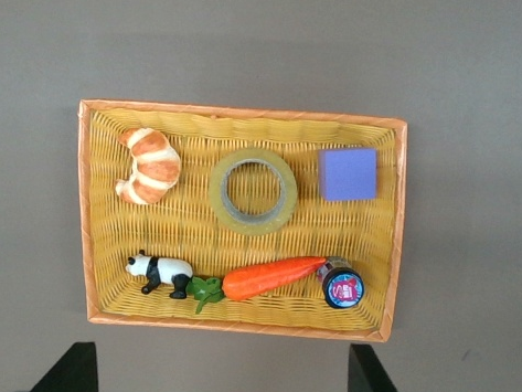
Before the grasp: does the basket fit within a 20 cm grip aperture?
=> no
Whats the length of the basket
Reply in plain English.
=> Best guess, 39.7 cm.
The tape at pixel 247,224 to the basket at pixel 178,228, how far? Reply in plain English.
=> Estimated: 10.7 cm.
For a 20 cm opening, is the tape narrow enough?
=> yes
